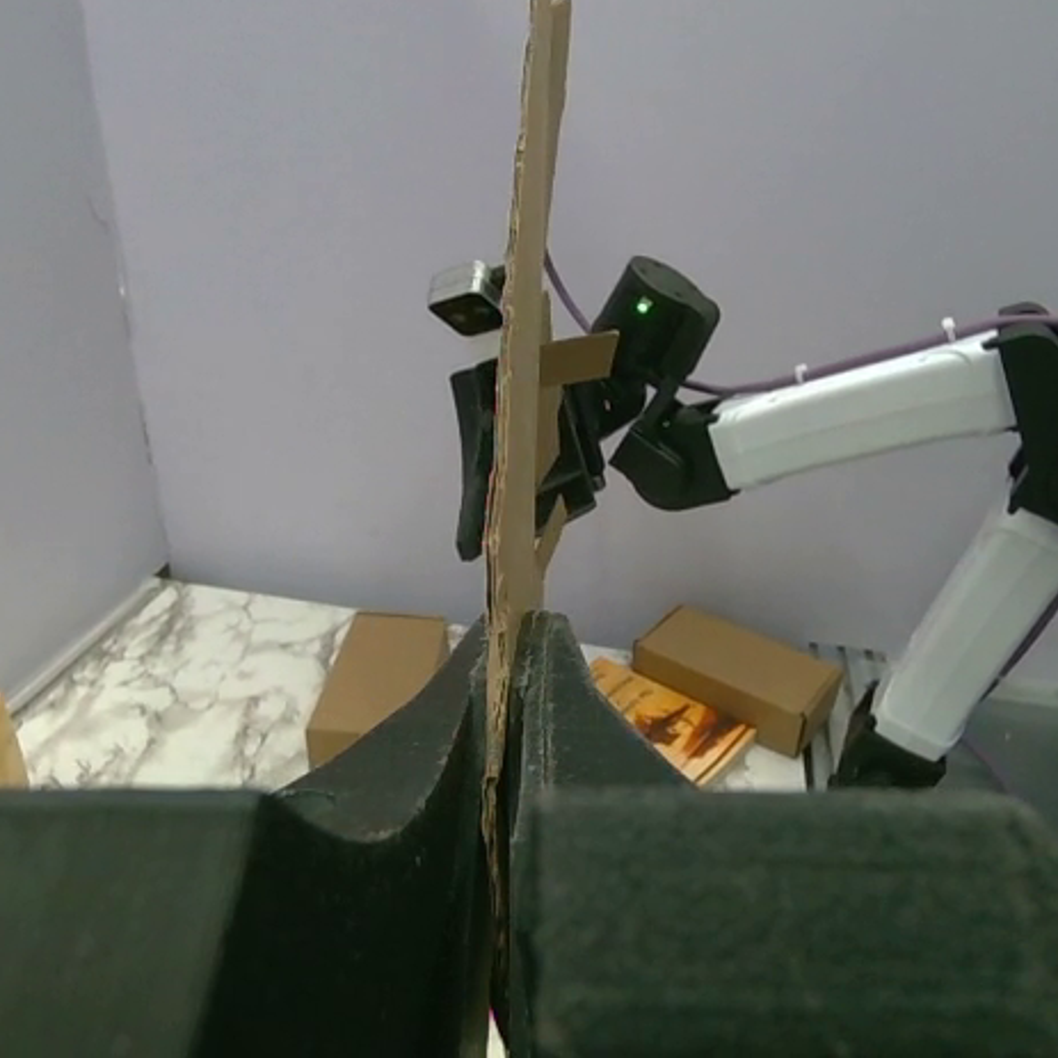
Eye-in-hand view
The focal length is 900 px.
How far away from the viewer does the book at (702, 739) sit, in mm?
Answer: About 807 millimetres
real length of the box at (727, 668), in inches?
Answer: About 7.4 inches
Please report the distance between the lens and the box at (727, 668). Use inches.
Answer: About 33.7 inches
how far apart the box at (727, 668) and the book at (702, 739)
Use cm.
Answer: About 8.0 centimetres
